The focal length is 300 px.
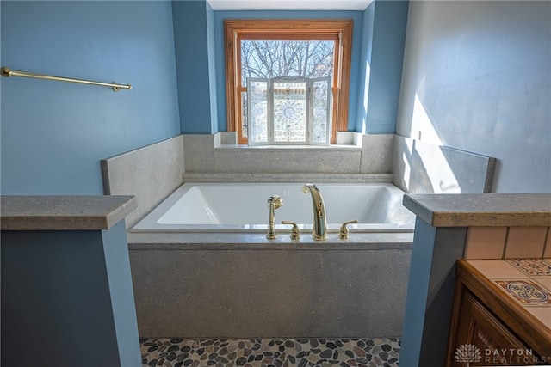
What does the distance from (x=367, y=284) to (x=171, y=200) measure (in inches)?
56.3

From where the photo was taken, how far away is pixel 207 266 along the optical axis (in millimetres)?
1472

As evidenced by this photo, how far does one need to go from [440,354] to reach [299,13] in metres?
2.79

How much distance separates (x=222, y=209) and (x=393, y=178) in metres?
1.53

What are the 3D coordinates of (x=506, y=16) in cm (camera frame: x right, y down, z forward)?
(103, -75, 136)

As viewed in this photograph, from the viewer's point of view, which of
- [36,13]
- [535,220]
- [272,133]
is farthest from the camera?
[272,133]

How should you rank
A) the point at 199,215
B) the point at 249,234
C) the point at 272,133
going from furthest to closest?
1. the point at 272,133
2. the point at 199,215
3. the point at 249,234

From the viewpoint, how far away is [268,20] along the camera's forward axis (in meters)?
2.75

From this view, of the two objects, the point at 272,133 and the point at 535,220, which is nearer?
the point at 535,220

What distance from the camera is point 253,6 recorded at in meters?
2.63

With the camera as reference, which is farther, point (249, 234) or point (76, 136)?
point (249, 234)

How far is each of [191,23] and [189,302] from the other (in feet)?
7.05

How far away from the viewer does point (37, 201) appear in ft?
2.48

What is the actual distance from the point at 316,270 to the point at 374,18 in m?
2.12

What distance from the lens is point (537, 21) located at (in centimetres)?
120

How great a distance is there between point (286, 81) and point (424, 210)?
236cm

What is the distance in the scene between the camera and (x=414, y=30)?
233 centimetres

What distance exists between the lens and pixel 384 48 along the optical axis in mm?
2537

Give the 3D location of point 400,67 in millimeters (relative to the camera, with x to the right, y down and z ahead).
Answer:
(1057, -981, 2562)

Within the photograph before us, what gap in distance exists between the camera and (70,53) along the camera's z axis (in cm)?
124

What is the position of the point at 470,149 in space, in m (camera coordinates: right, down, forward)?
(1.04, -0.18, 1.62)

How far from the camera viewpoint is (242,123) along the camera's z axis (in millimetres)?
3051

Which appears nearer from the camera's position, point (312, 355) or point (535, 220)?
point (535, 220)
